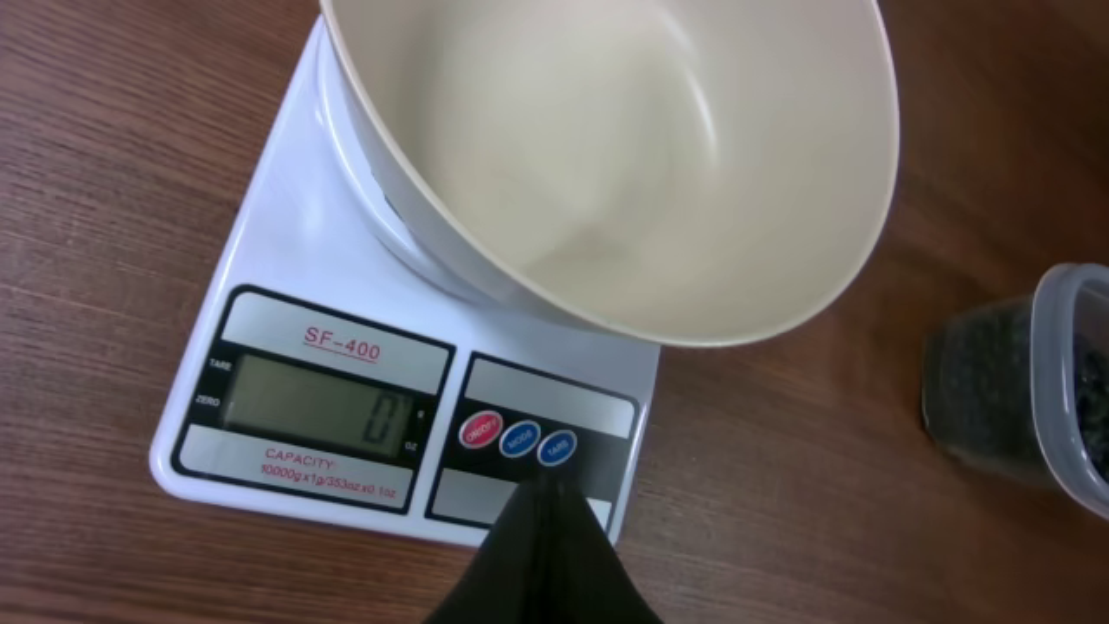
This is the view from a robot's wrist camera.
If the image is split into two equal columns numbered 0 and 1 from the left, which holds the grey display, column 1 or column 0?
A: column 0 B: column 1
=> A
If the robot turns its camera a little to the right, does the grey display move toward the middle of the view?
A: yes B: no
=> B
